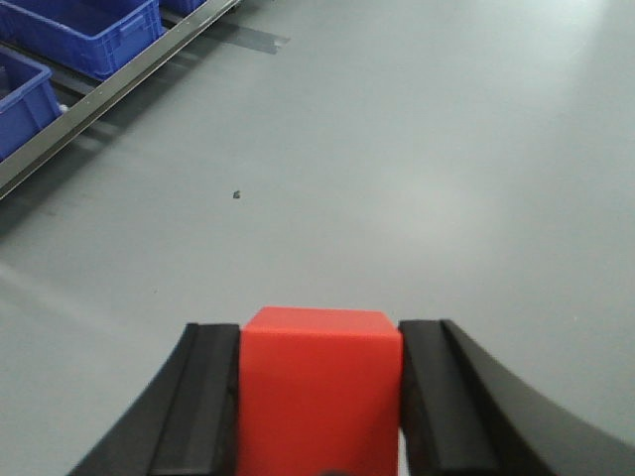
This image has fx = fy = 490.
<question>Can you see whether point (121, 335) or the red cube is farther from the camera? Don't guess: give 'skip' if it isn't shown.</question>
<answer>Point (121, 335).</answer>
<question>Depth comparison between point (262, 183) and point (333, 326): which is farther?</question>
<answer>Point (262, 183).</answer>
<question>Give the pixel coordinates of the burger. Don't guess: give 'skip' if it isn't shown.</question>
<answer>skip</answer>
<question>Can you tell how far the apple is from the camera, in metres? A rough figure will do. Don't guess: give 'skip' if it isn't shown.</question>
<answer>skip</answer>
